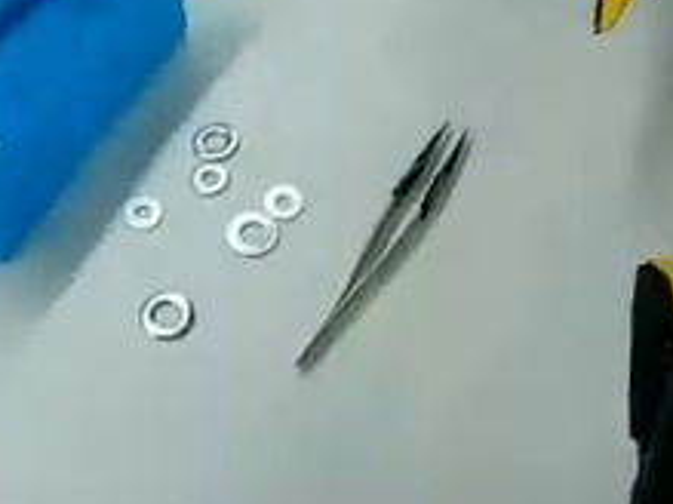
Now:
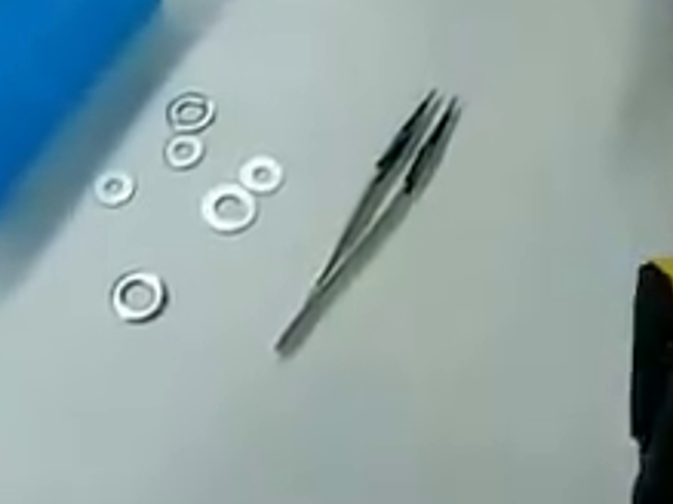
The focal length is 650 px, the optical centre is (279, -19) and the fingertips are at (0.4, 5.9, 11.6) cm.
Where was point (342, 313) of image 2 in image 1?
[359, 333]
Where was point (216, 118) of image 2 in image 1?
[240, 147]
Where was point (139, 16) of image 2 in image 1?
[165, 51]
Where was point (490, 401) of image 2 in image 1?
[498, 418]
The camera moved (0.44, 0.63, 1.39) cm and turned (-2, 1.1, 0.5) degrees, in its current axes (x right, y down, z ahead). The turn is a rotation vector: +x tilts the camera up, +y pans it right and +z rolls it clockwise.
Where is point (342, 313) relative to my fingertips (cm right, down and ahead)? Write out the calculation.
In image 1: (359, 333)
Lens distortion: too large to triangulate
Depth ≈ 19.3 cm
Right of the camera ≈ 2.1 cm
Down from the camera ≈ 10.9 cm
Offset = (right, down, depth) - fingertips = (2.1, 10.9, 19.3) - (0.4, 5.9, 11.6) = (1.7, 5.0, 7.7) cm
Between the fingers? no
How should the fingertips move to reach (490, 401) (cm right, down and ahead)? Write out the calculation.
In image 1: (498, 418)
Lens distortion: too large to triangulate
Depth ≈ 16.4 cm
Right of the camera ≈ 6.6 cm
Down from the camera ≈ 13.1 cm
Offset = (right, down, depth) - fingertips = (6.6, 13.1, 16.4) - (0.4, 5.9, 11.6) = (6.2, 7.2, 4.8) cm
Between the fingers? no
